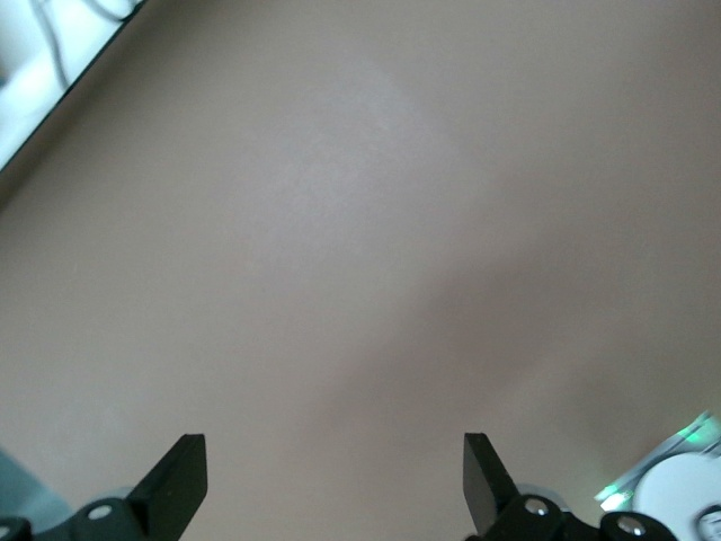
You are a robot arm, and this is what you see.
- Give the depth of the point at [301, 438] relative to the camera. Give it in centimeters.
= 63.2
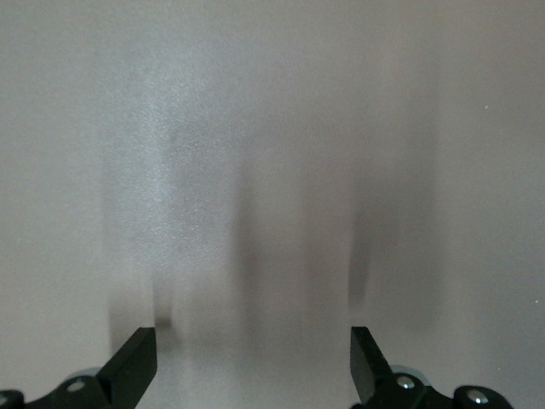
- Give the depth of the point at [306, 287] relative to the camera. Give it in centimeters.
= 15.7
